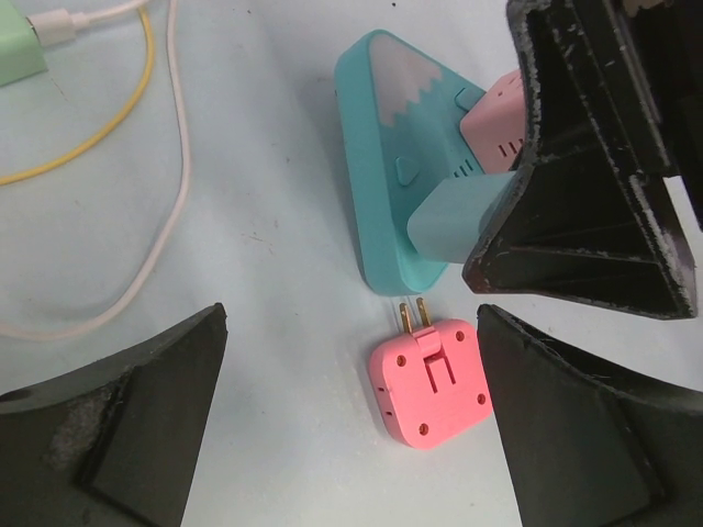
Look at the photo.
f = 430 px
If I widen the canvas only on the side opposite where the green charger at pixel (23, 60) lies relative to the gripper, do I extend the left or right edge?
Right

To keep the green charger at pixel (23, 60) from colliding with the pink adapter at pixel (428, 378), which sideways direction in the image should it not be moved, right or left?
Right

Ranking the objects by how close they appear to the image's bottom edge, closest first, does the green charger at pixel (23, 60) rank above the pink adapter at pixel (428, 378)?
No

Ranking the objects by how close they appear to the image's bottom edge, closest first, does the pink adapter at pixel (428, 378) rank above the green charger at pixel (23, 60)?
Yes

